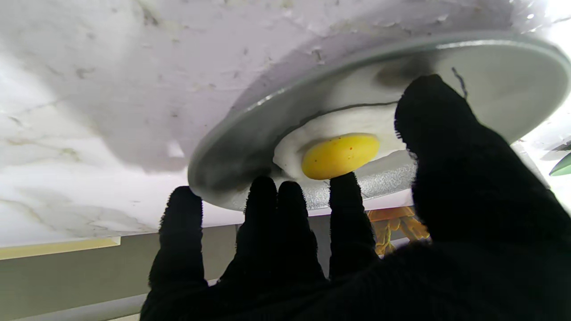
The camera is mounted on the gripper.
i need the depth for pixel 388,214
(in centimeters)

~46.5 centimeters

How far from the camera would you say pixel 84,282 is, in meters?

~0.275 meters

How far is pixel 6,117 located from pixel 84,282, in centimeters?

~28.1 centimeters

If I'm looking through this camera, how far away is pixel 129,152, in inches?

~4.6 inches

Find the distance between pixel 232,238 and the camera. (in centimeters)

~35.1 centimeters

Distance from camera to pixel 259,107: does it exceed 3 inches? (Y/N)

Y

